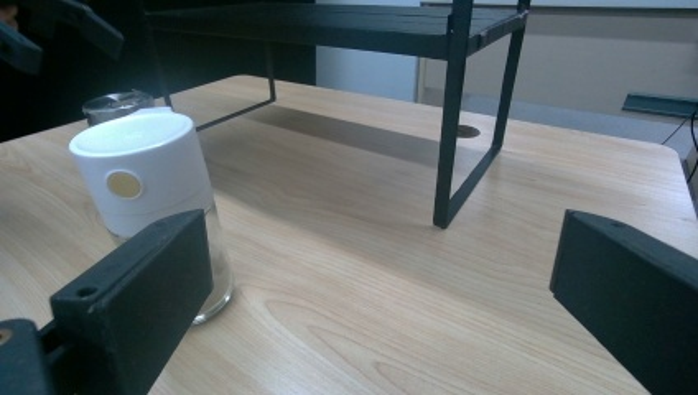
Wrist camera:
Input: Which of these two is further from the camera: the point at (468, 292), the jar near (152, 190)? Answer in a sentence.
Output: The more distant is the point at (468, 292).
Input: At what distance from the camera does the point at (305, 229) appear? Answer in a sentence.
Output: That's 39.9 cm.
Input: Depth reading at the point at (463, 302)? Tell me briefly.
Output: Roughly 30.2 cm.
